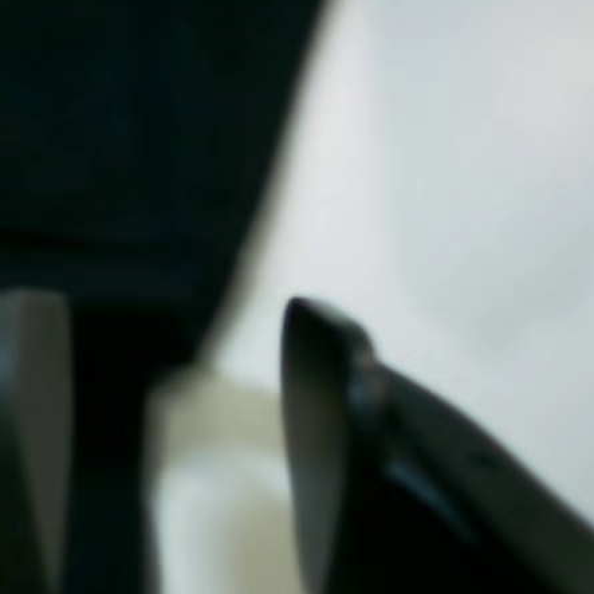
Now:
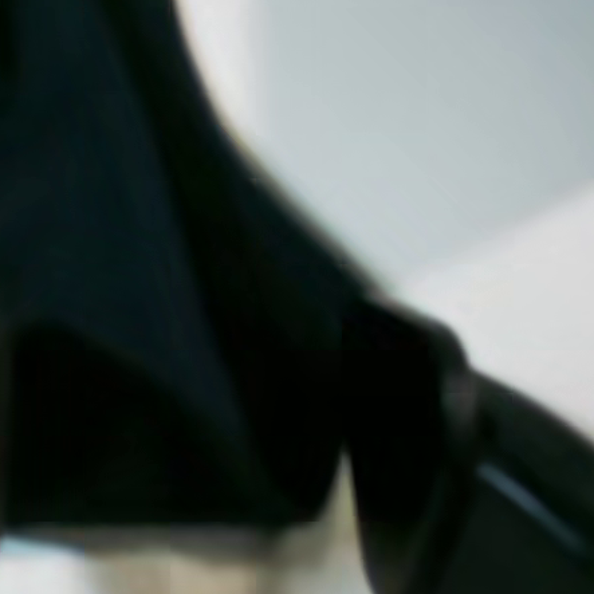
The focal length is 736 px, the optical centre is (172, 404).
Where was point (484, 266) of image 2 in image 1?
out of view
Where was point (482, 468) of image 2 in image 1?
on the gripper
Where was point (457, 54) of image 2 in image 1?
out of view
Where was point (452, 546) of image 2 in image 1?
on the gripper
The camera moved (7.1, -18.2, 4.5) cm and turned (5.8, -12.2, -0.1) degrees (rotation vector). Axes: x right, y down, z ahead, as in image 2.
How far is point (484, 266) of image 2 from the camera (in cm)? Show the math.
In image 1: out of view, so can't triangulate
Estimated depth ≈ 14.0 cm
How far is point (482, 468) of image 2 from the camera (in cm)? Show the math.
In image 1: it moves with the camera, so can't triangulate
Estimated depth ≈ 7.7 cm
